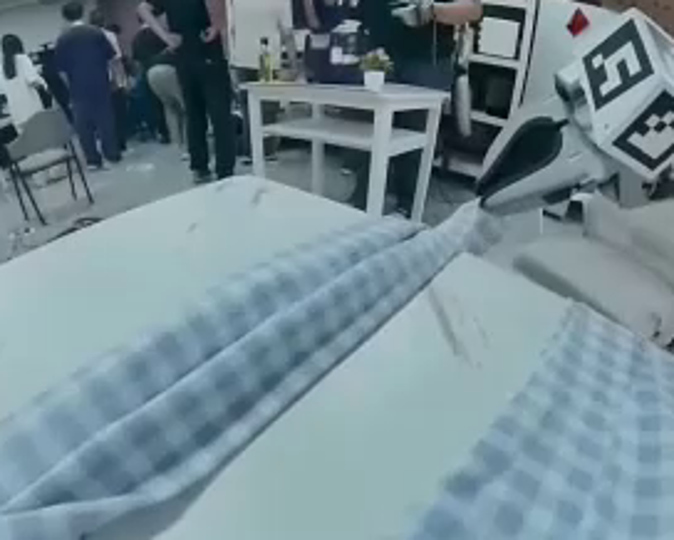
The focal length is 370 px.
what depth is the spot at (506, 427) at 0.16 metres.
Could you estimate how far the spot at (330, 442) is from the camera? 0.15 metres.
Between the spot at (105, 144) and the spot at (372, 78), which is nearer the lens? The spot at (372, 78).
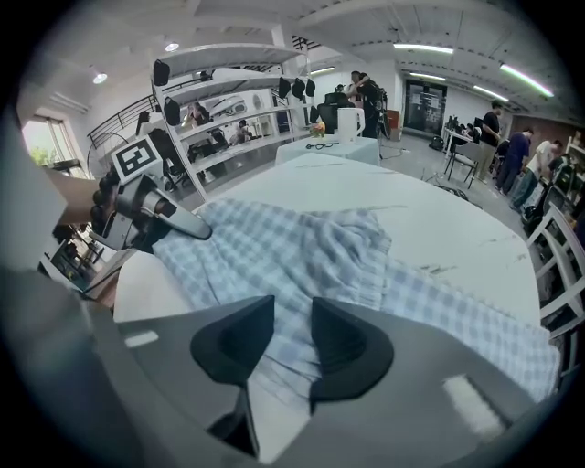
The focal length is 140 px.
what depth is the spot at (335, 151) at 0.75 metres.
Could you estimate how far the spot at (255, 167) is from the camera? 2.23 metres.
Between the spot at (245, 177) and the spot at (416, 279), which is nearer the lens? The spot at (416, 279).
